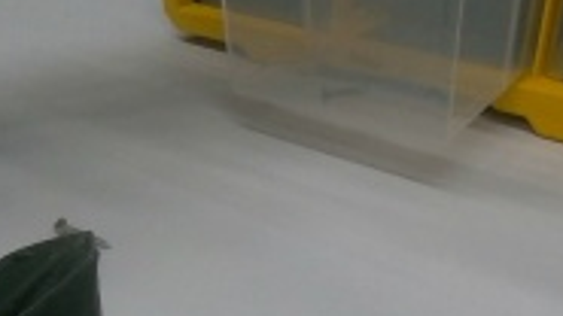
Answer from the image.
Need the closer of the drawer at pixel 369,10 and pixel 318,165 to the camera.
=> drawer at pixel 369,10
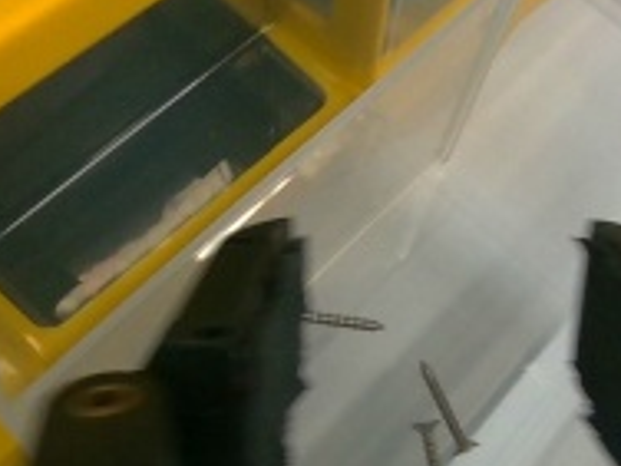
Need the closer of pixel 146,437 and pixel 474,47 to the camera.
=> pixel 146,437
